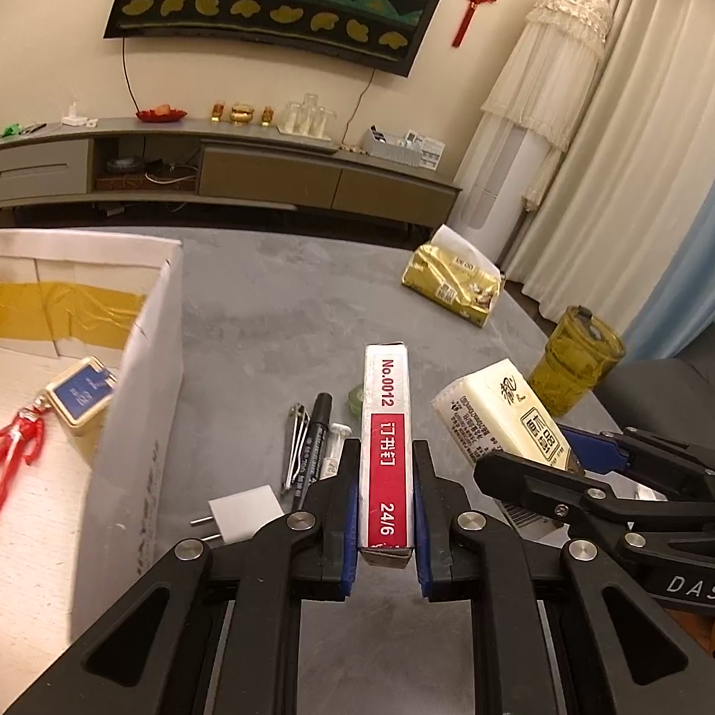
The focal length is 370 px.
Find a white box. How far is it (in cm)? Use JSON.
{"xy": [385, 530], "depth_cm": 8.6}
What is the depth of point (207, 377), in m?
0.280
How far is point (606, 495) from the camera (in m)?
0.100
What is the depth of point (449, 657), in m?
0.171
